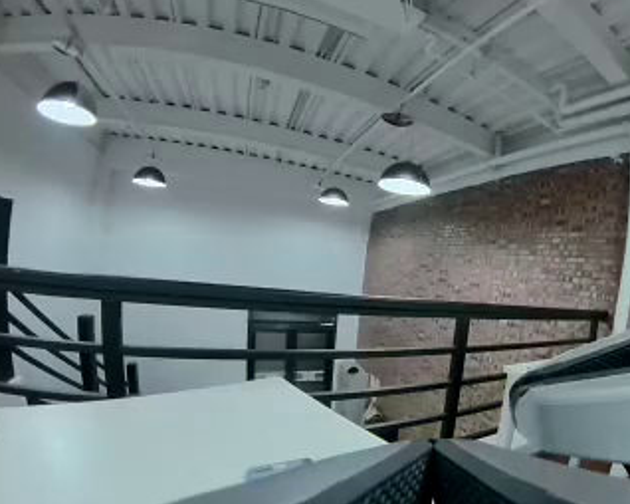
Query: Say which is more distant from the camera: the surface at (502,189) or the surface at (260,274).
Result: surface at (260,274)
Query: Quick one: depth of the surface at (327,383), in m? A rough figure will do. Leave out the unit.
Result: 6.5
Query: Looking at this photo, what's the depth of the surface at (302,60), in m? A rough figure will do. Leave out the unit.
Result: 2.8
Query: Which of these two is further from the camera: the surface at (585,278), the surface at (339,68)?
Result: surface at (339,68)
Query: What's the camera's distance to the surface at (199,251), in m? A rough figure will do. Leave out the unit.
Result: 5.8
